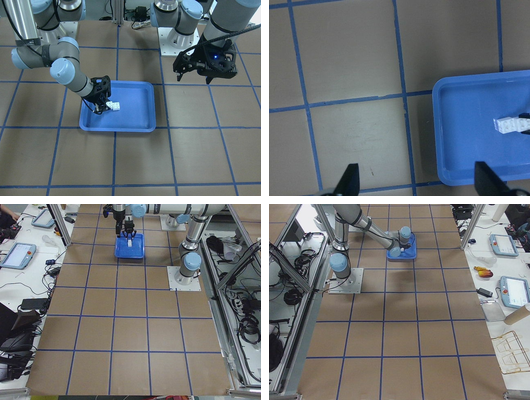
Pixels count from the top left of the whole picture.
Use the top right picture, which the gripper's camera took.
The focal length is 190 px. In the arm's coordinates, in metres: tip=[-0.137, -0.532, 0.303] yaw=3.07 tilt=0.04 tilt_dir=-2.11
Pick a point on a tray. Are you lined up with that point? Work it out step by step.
Tray: pixel (460, 134)
Where the gripper would land: (404, 112)
Error right in the picture: about 0.142 m
Error up in the picture: about -0.060 m
Picture right, in the arm's axes = (cos(yaw), sin(yaw)) = (cos(3.07), sin(3.07)) = (-0.997, 0.072)
Picture up, in the arm's axes = (-sin(yaw), cos(yaw)) = (-0.072, -0.997)
Move = error right * picture right + error up * picture up = 0.142 * (-0.997, 0.072) + (-0.060) * (-0.072, -0.997) = (-0.137, 0.070) m
New position = tip + move = (-0.137, -0.532) + (-0.137, 0.070) = (-0.274, -0.462) m
Length of the move = sqrt((-0.137)^2 + 0.070^2) = 0.154 m
Lined up (within 0.02 m)? 0.154 >= 0.02, so no
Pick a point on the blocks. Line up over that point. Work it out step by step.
Blocks: pixel (510, 124)
Where the gripper would land: (404, 112)
Error right in the picture: about 0.254 m
Error up in the picture: about -0.033 m
Picture right, in the arm's axes = (cos(yaw), sin(yaw)) = (cos(3.07), sin(3.07)) = (-0.997, 0.072)
Picture up, in the arm's axes = (-sin(yaw), cos(yaw)) = (-0.072, -0.997)
Move = error right * picture right + error up * picture up = 0.254 * (-0.997, 0.072) + (-0.033) * (-0.072, -0.997) = (-0.251, 0.051) m
New position = tip + move = (-0.137, -0.532) + (-0.251, 0.051) = (-0.388, -0.481) m
Length of the move = sqrt((-0.251)^2 + 0.051^2) = 0.256 m
Lined up to begin with (within 0.02 m)? 0.256 >= 0.02, so no
